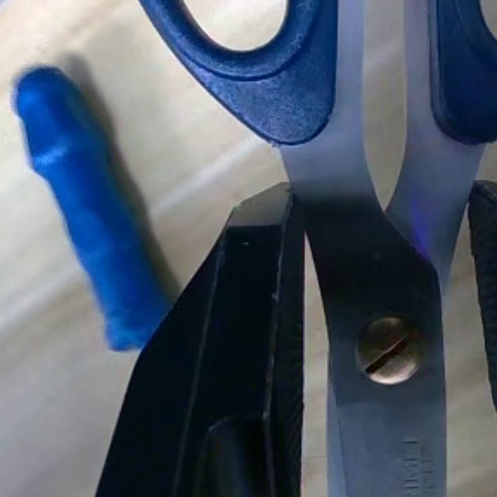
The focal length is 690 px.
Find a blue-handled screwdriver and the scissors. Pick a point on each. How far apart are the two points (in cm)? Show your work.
Blue-handled screwdriver: pixel (66, 139), depth ≈ 19.3 cm
Scissors: pixel (293, 90), depth ≈ 8.3 cm
Gap across the image ≈ 6.9 cm
Depth gap = 19.3 − 8.3 = 11.0 cm
Straight-line distance = √(gap across the image² + depth gap²) = √(6.9² + 11.0²) = 13.0 cm
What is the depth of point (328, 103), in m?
0.084
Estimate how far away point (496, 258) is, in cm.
8.5
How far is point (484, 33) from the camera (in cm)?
8.4
